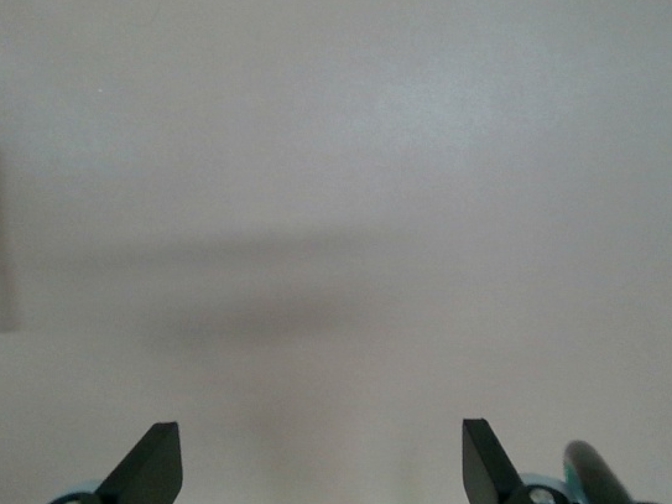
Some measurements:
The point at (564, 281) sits 61.2 cm from the camera.
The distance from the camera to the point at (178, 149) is 61.4 cm.
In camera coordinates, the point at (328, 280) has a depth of 63.2 cm.
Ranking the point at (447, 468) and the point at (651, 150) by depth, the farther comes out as the point at (447, 468).
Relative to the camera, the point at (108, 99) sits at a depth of 60.8 cm.
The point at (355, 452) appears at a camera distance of 67.3 cm.
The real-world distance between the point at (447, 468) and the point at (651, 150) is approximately 50.1 cm.
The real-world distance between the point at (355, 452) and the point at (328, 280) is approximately 25.2 cm.
